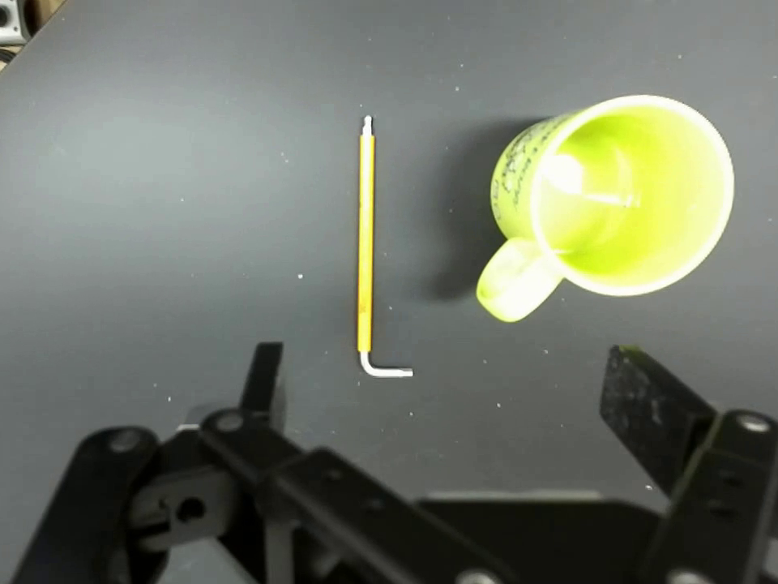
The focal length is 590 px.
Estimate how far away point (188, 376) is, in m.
0.390
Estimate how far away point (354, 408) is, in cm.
38.9
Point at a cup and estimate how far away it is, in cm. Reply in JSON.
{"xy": [613, 177], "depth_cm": 34.2}
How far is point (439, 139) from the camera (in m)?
0.351
